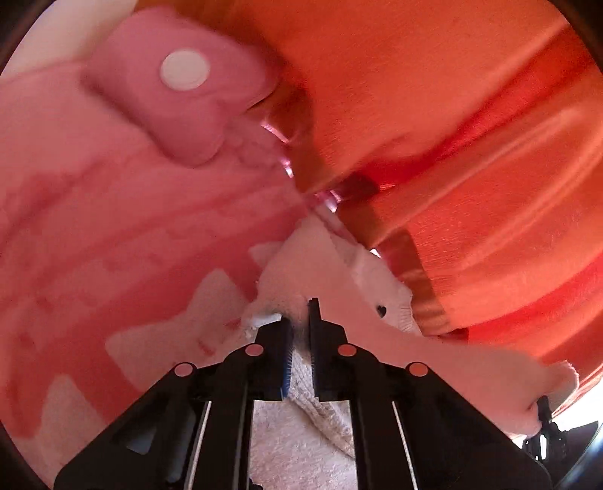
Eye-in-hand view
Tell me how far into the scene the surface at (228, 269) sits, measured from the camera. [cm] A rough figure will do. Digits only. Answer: 19
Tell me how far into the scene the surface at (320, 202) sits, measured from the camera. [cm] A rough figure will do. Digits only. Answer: 31
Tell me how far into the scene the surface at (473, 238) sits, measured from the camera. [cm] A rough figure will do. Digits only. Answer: 22
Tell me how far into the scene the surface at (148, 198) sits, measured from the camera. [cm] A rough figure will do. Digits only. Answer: 16
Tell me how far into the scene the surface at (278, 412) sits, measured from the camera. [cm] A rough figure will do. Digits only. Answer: 12
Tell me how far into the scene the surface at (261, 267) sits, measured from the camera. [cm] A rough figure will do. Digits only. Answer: 21
